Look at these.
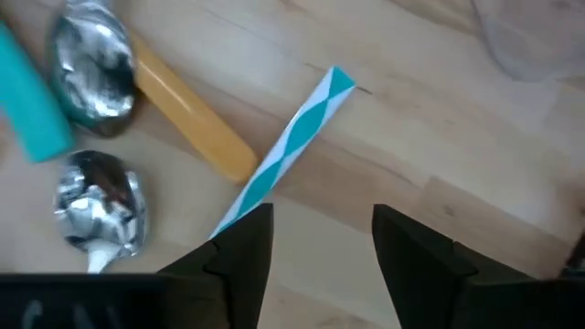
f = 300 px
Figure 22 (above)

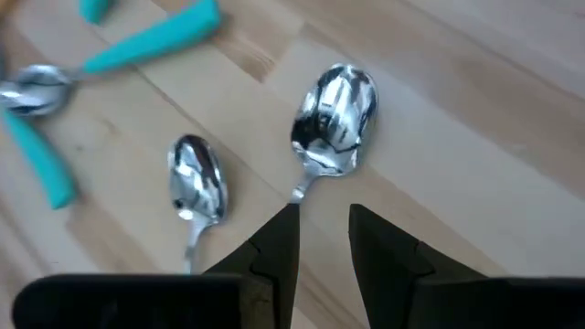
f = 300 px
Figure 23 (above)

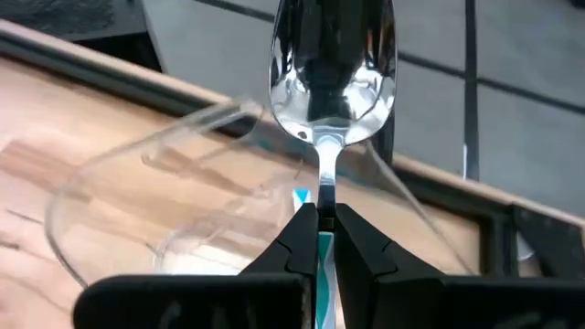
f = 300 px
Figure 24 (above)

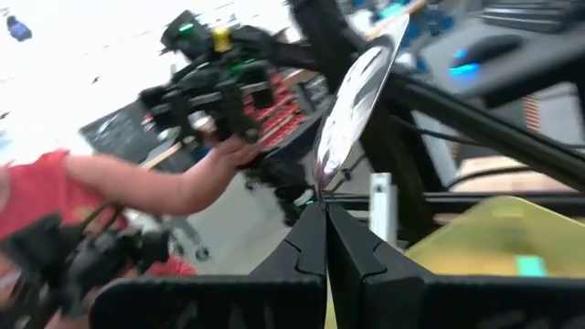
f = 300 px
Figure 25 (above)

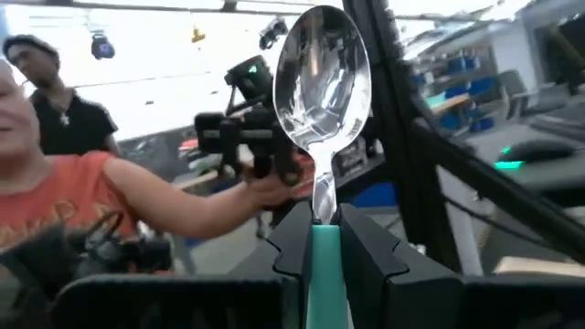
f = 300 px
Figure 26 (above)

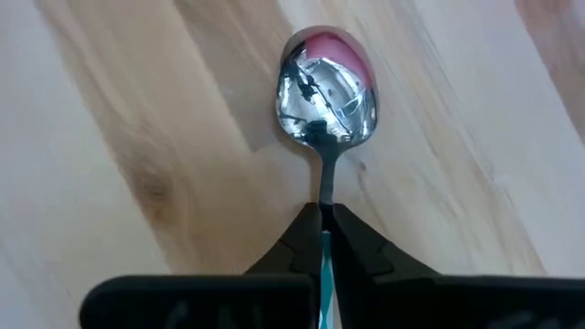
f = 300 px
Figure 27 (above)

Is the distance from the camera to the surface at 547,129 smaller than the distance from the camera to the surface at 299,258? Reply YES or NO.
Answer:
NO
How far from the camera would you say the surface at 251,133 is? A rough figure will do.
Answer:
0.10 metres
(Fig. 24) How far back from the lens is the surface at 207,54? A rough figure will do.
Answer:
1.49 metres
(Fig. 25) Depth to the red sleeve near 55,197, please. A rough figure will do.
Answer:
0.56 metres
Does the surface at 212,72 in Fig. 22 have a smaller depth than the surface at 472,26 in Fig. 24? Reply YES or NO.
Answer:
YES
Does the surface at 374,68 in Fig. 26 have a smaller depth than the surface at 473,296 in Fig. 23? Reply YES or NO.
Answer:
NO
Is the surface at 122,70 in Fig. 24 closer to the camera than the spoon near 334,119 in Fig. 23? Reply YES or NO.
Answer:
NO
